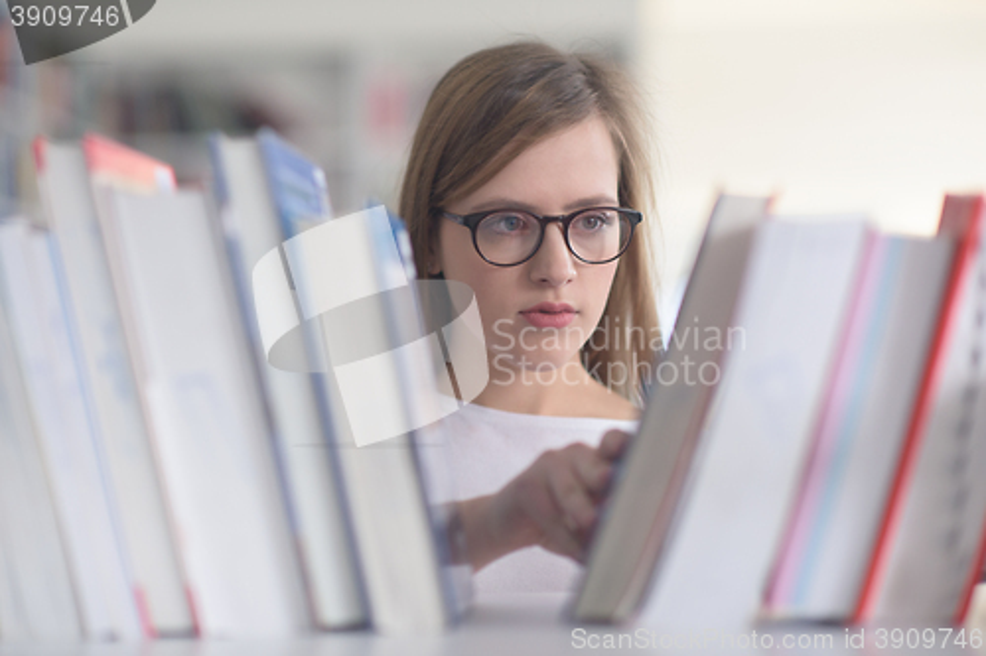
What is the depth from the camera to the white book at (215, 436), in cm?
146.5
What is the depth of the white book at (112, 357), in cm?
146.5
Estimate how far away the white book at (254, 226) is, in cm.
146.4
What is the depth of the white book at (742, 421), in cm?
145.0
